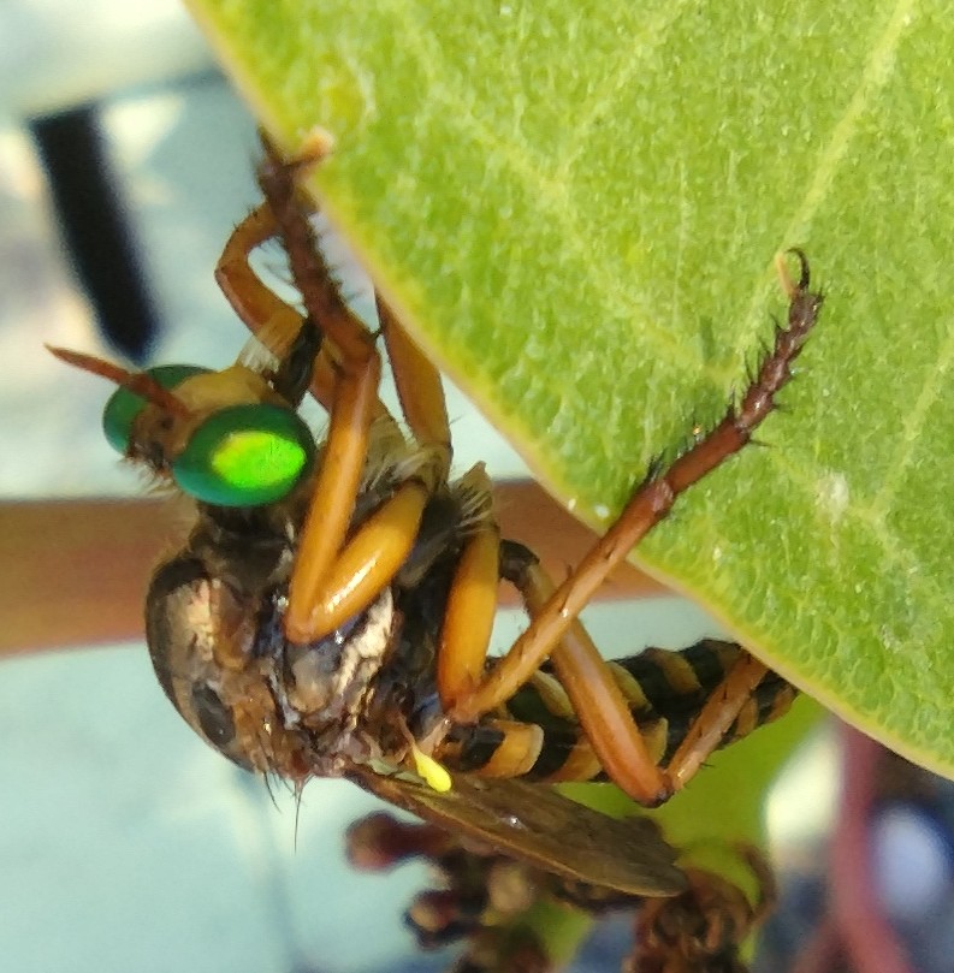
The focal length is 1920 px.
Q1. Does the robber fly seen at (x=409, y=582) lie farther from the camera than the surface at (x=740, y=594)? True or false?
A1. true

Q2. Distance, the robber fly seen at (x=409, y=582) to the surface at (x=740, y=594)?
A2. About 0.9 in, straight-line.

Q3. The surface at (x=926, y=556) — depth?
A3. 1.3 in.

Q4. How far is the surface at (x=430, y=393) located from the surface at (x=926, y=556)?
A4. Around 0.8 in, point to point.

Q5. Please report the distance between the lens and the surface at (x=430, y=393).
A5. I'd estimate 2.0 in.

Q6. How far off is the surface at (x=362, y=819) from whoever took this picture?
A6. Looks like 2.9 in.

